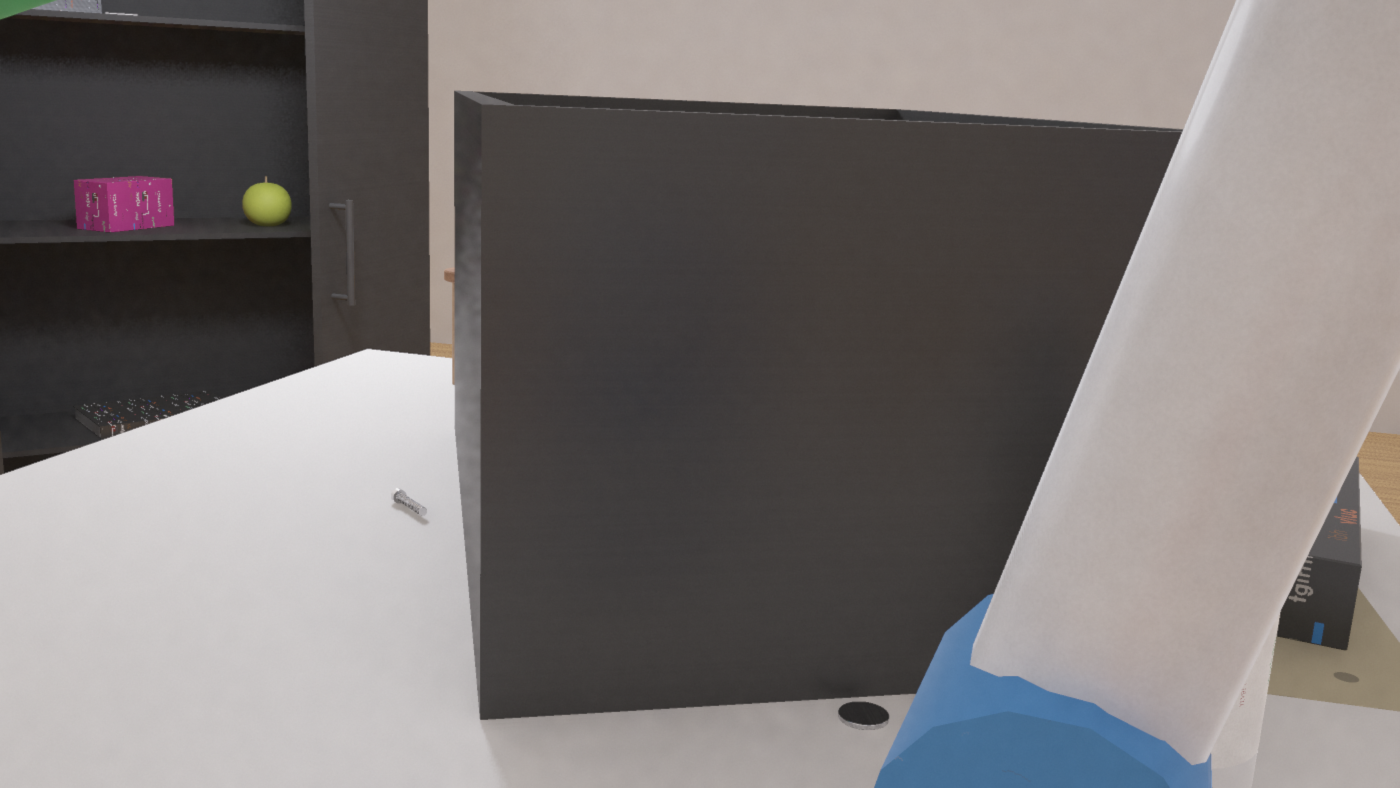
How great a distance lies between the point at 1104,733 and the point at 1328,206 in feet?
0.283

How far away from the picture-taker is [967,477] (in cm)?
48.3

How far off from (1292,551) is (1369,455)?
3.596 metres

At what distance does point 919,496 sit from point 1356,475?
0.340 metres

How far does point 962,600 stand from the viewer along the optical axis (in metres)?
0.495

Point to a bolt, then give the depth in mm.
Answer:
(407, 501), 685 mm

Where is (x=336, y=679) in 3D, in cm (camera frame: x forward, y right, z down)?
(49.2, -14.1, 11.1)

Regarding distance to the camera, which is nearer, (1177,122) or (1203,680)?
(1203,680)

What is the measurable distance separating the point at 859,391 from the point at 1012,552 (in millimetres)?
237

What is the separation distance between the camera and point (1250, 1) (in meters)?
0.191

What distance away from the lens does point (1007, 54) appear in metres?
3.644

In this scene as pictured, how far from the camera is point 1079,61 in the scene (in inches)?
141.82

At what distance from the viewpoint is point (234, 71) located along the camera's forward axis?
2.079 meters

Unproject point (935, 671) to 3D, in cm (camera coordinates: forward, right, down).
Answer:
(24.4, 4.5, 5.3)

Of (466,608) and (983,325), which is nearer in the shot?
(983,325)

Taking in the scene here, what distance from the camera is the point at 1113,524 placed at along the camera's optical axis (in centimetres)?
20.2

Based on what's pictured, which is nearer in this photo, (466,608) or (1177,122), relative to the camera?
(466,608)

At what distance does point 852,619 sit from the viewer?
487 mm
